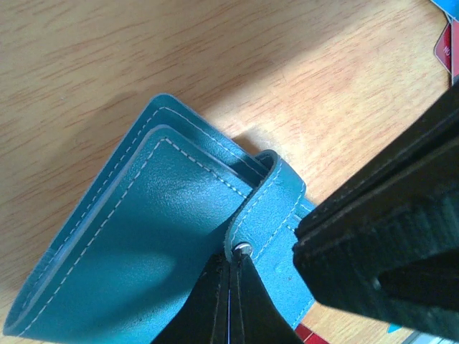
(1) In the wrist camera image, what side-to-side and up-down translation aligns the tool tip with the red credit card located at (442, 50)? Answer in cm. Return JSON. Count left and down as positive.
Solution: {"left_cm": -10.1, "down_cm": -6.5}
(2) What's the forward offset of the red credit card located at (442, 50) from the fingertips along the tool axis? Answer in cm. Return JSON.
Solution: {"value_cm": 7.5}
